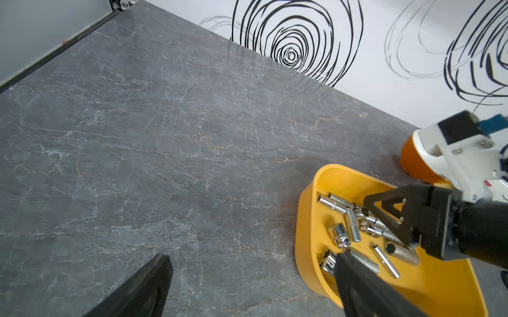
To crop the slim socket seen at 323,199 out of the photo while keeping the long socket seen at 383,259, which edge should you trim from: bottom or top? top
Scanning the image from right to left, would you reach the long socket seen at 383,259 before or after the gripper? before
